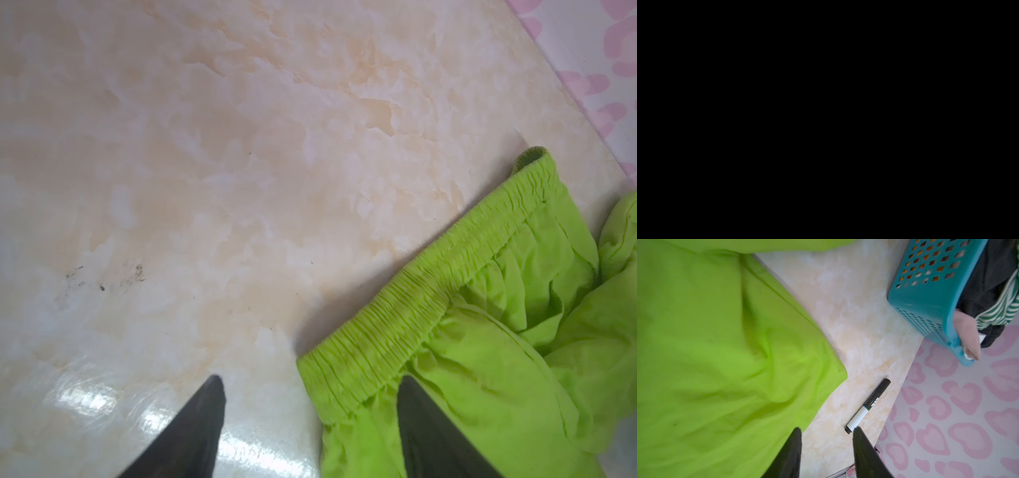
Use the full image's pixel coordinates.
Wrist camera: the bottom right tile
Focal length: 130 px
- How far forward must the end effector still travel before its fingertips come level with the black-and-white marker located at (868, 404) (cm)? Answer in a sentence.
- Only counting the approach direction, the black-and-white marker located at (868, 404) is forward of the fingertip plane by 15.9 cm.
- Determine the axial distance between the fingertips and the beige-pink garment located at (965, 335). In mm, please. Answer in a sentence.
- Looking down the gripper's axis, the fingertips are behind the beige-pink garment located at (965, 335) by 99 mm.
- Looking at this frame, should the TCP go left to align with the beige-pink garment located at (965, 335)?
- No
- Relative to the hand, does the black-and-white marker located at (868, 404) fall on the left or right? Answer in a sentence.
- With the gripper as reference, the black-and-white marker located at (868, 404) sits to the right.
